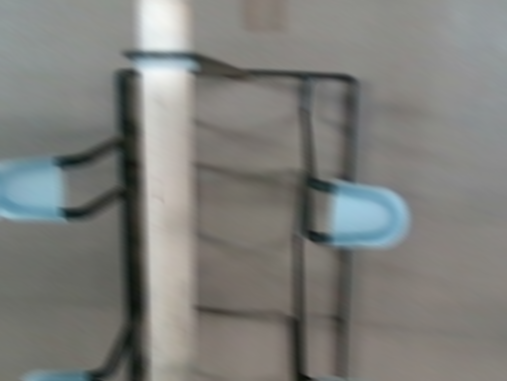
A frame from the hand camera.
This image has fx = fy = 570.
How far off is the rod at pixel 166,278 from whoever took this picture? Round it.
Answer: The rod at pixel 166,278 lies at roughly 0.16 metres from the camera.
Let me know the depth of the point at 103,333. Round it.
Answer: The point at 103,333 appears at a camera distance of 0.36 metres.
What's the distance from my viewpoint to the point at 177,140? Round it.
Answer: As far as I can tell, the point at 177,140 is 0.15 metres from the camera.
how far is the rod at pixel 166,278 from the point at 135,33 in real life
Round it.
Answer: The point at 135,33 and the rod at pixel 166,278 sit about 0.20 metres from each other.
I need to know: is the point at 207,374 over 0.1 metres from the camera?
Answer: Yes
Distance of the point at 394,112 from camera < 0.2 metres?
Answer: No
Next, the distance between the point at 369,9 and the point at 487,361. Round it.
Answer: The distance of the point at 369,9 from the point at 487,361 is about 0.22 metres.
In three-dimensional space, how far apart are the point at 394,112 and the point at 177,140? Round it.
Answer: The point at 394,112 and the point at 177,140 are 0.19 metres apart.
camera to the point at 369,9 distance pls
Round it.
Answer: From the viewpoint of this photo, the point at 369,9 is 0.31 metres away.
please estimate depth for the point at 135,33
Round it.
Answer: The z-distance from the camera to the point at 135,33 is 0.32 metres.
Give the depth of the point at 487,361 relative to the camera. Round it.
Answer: The point at 487,361 is at a depth of 0.34 metres.
